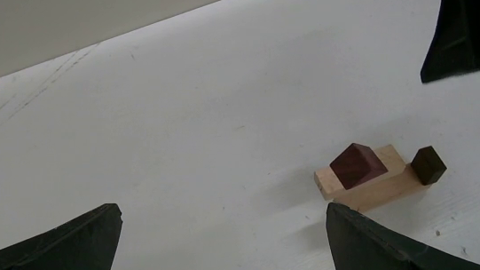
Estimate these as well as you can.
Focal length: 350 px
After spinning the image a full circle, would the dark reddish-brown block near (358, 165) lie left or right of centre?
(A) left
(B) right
(B) right

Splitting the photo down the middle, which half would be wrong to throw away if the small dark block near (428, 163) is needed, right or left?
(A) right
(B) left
(A) right

